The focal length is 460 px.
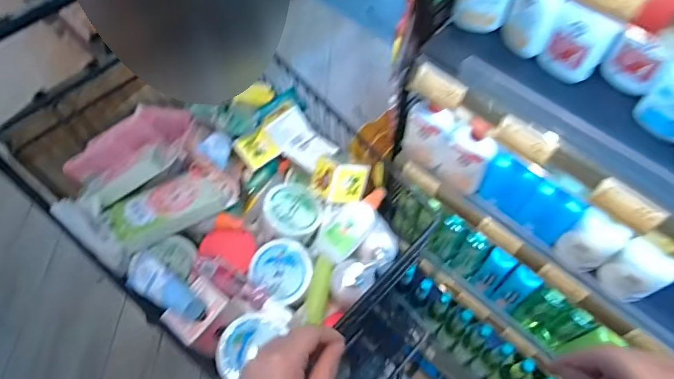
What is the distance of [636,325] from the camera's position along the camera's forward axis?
617 mm

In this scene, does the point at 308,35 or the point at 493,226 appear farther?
the point at 308,35

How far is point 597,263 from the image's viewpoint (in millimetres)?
652

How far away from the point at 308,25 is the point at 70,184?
5.081 feet

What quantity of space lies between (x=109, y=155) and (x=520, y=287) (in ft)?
2.482

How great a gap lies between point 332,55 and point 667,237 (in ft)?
6.091

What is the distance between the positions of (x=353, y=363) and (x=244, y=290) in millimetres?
801

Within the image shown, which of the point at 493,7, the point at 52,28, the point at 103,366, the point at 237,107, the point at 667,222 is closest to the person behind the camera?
the point at 667,222

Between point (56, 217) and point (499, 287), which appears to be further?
point (499, 287)

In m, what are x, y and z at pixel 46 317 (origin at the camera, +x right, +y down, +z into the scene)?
(-0.978, 0.430, 1.532)

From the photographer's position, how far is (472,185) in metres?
0.698

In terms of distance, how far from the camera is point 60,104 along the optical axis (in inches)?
27.37

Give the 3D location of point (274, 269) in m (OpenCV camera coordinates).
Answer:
(-0.093, 0.118, 0.674)

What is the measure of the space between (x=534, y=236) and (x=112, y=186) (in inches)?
24.71

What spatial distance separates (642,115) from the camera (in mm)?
507

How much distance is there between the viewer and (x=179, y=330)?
59.6 cm

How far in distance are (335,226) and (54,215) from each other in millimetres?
397

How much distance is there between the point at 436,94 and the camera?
1.911 ft

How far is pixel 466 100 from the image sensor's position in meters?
0.556

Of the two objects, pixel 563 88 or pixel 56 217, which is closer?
pixel 563 88

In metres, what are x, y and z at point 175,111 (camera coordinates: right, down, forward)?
(-0.293, -0.142, 0.828)

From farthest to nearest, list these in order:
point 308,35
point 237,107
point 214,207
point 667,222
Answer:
point 308,35 > point 237,107 > point 214,207 > point 667,222

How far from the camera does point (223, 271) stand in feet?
2.143
